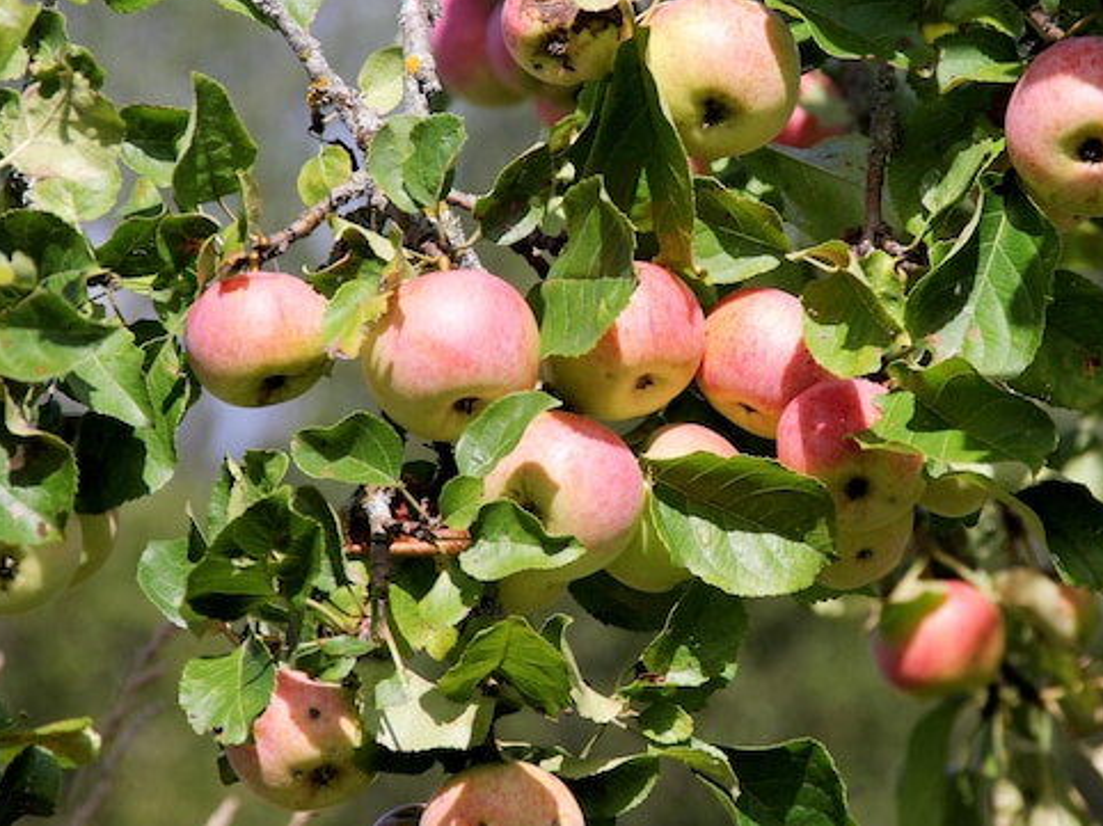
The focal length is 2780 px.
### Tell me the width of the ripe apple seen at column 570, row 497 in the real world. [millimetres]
69 mm

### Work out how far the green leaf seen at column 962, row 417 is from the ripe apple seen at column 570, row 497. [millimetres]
149 mm

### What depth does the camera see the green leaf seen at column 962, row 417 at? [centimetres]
104.0 cm

